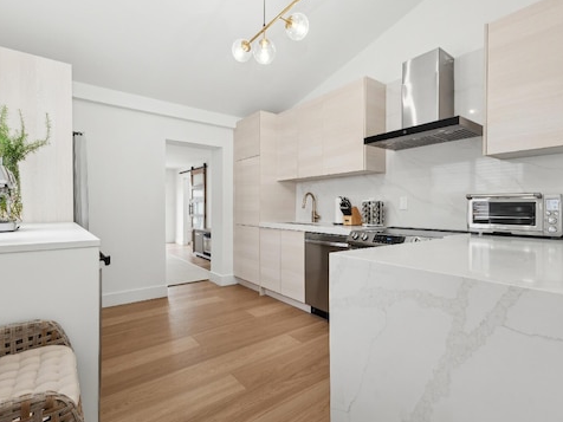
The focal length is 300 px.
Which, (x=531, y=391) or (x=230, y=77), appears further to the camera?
(x=230, y=77)

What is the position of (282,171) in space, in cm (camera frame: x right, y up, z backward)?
(0, 50, -384)

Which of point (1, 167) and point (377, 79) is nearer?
point (1, 167)

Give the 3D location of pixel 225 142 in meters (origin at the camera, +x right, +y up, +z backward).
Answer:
(-0.79, 0.96, -4.19)

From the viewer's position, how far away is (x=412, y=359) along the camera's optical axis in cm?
92

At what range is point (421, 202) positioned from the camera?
2.79m

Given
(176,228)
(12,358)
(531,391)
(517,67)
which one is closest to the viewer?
(531,391)

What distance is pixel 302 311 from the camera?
317cm

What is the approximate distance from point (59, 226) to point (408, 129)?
248 centimetres

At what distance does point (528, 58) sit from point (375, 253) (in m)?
1.70

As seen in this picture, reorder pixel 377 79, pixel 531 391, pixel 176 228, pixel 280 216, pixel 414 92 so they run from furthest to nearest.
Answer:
pixel 176 228
pixel 280 216
pixel 377 79
pixel 414 92
pixel 531 391

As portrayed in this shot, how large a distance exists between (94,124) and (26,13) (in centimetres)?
107

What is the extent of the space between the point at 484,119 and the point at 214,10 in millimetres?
2318

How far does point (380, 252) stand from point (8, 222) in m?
1.78

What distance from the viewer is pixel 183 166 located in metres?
8.52

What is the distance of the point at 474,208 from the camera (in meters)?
2.08

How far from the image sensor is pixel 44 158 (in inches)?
84.6

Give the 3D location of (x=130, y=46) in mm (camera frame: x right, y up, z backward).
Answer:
(-1419, 1544, -2788)

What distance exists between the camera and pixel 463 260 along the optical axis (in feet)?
3.42

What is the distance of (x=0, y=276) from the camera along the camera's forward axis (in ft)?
2.96

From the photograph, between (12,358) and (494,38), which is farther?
(494,38)

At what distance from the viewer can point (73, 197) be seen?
2433 mm

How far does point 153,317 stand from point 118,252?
0.89m
